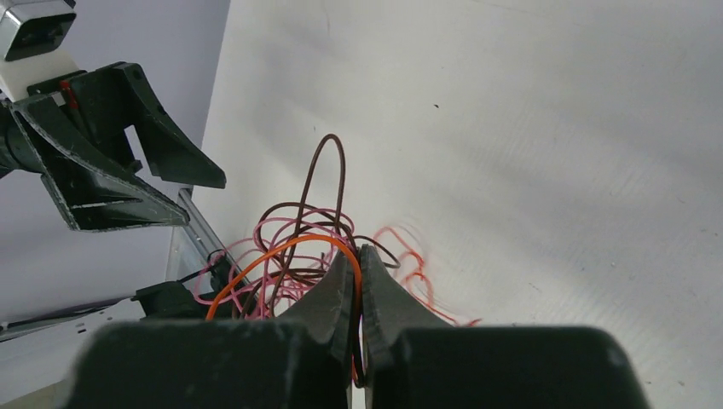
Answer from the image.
<question>What's the camera depth reading for pixel [242, 78]?</question>
<answer>0.569 m or so.</answer>
<question>How far does pixel [201, 40] sit from pixel [242, 78]?</question>
<answer>Around 0.133 m, point to point.</answer>
<question>Of pixel [383, 233] and pixel [82, 236], which is a longer way from the camera?</question>
<answer>Pixel [82, 236], I'd say.</answer>
<question>Pick the farther one: pixel [621, 250] or pixel [26, 243].</question>
<answer>It's pixel [26, 243].</answer>
<question>Checking: how far is pixel [268, 26] from my camera right now?</question>
<answer>Roughly 0.513 m.</answer>
